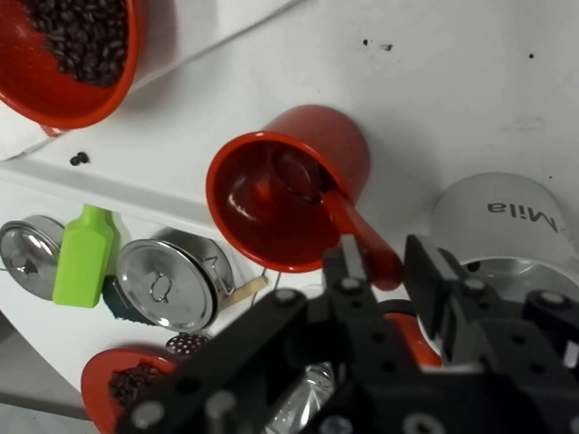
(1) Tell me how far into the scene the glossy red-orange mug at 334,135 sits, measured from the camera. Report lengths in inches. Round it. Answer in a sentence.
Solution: It's about 10 inches away.
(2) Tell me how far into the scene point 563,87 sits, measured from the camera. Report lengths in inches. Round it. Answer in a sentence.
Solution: It's about 9 inches away.
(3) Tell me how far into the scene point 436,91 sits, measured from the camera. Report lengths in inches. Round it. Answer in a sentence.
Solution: It's about 10 inches away.
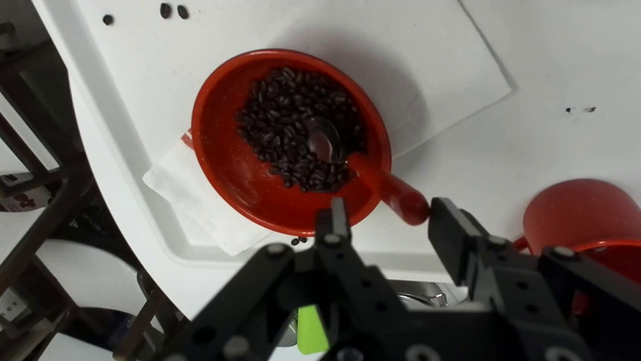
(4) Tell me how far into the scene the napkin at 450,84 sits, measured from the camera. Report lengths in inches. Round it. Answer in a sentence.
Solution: It's about 11 inches away.
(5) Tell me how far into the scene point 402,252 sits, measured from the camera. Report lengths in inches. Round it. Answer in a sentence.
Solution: It's about 15 inches away.
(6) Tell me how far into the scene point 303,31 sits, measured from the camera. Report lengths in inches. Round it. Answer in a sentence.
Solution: It's about 11 inches away.
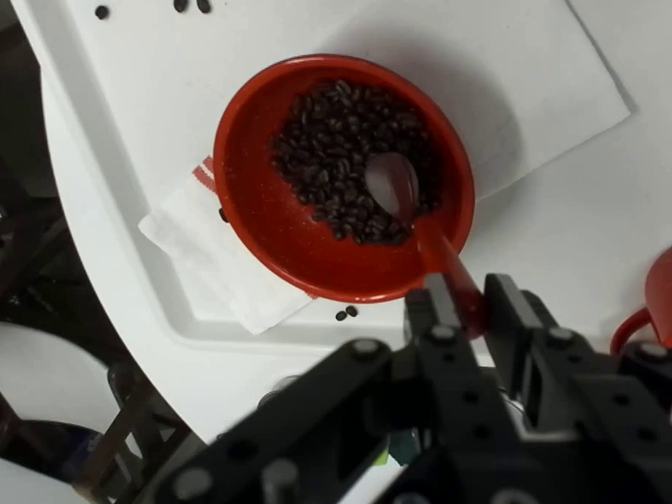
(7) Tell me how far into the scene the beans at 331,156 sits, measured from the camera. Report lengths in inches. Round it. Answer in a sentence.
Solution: It's about 14 inches away.
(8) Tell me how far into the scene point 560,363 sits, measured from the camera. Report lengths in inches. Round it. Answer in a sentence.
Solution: It's about 5 inches away.
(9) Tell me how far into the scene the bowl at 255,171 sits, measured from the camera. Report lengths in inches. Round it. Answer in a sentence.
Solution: It's about 14 inches away.
